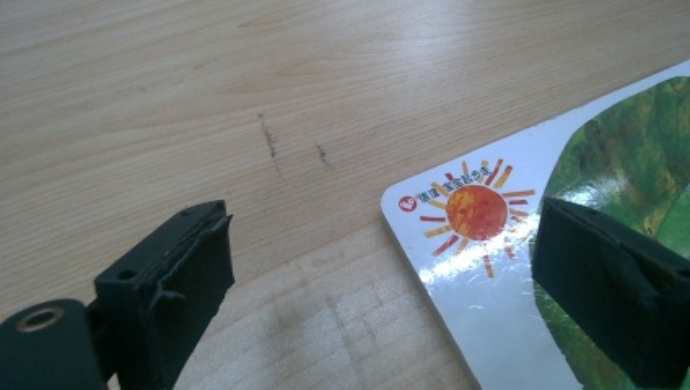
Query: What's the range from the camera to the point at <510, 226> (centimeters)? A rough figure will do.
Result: 13
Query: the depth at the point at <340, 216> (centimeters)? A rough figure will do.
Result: 15
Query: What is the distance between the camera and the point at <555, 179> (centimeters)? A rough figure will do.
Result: 14
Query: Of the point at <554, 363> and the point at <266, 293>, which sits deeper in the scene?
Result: point at <266, 293>
